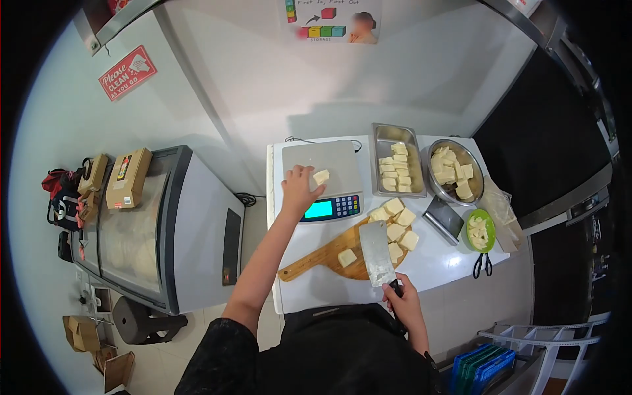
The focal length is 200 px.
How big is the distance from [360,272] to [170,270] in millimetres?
653

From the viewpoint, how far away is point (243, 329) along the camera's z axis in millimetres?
236

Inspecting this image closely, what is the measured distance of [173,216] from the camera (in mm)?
604

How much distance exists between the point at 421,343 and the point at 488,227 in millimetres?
516

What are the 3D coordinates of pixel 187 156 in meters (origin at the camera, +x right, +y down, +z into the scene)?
(-0.536, -0.218, 0.685)

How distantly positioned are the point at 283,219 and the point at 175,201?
1.684ft

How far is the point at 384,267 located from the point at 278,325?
0.323 meters

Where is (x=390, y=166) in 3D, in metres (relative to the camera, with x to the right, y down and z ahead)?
(0.236, -0.140, 0.615)

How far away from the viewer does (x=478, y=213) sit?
540 millimetres

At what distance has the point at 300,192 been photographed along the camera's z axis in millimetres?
446

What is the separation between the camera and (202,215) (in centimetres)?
80.9

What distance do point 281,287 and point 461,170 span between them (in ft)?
2.301

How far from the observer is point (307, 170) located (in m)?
0.486

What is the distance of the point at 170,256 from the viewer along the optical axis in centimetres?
57.3

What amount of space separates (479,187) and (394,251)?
1.296ft

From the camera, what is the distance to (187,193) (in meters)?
0.697

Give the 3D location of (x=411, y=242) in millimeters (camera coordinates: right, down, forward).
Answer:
(255, 90, 503)

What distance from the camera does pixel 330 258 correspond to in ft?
1.744
